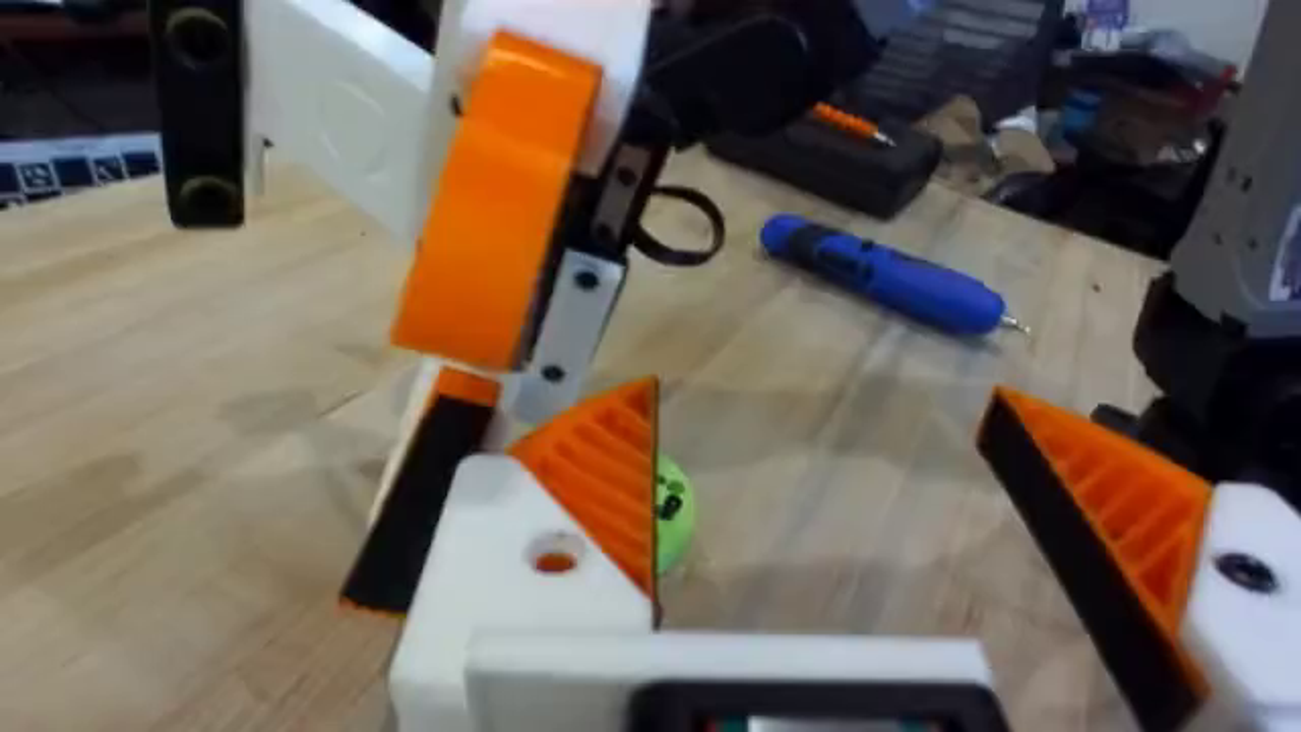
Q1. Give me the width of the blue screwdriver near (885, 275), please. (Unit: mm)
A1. 47

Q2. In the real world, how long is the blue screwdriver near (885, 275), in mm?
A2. 235

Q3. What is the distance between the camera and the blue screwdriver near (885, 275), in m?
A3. 0.595

